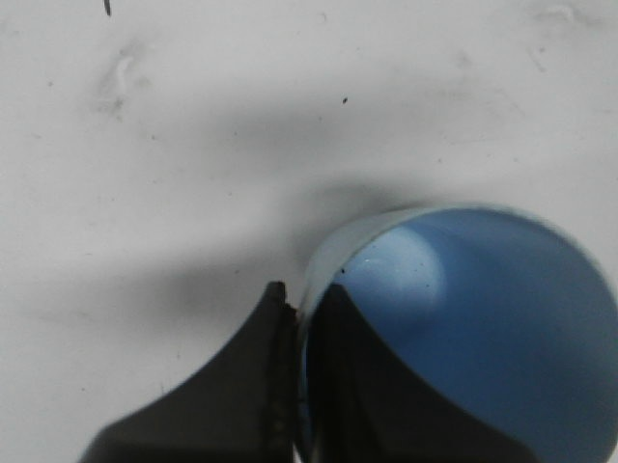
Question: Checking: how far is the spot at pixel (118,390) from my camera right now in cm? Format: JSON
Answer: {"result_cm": 18.9}

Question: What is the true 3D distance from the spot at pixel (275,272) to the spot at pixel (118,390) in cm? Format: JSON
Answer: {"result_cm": 7.8}

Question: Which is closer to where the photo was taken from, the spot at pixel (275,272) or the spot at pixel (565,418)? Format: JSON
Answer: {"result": "spot at pixel (565,418)"}

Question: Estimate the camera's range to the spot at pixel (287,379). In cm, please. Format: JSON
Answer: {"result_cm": 8.0}

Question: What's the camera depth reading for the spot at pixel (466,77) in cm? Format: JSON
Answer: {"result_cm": 19.0}

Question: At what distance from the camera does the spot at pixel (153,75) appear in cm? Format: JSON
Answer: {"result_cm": 18.1}

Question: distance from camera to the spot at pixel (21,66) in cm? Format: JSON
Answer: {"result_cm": 17.7}

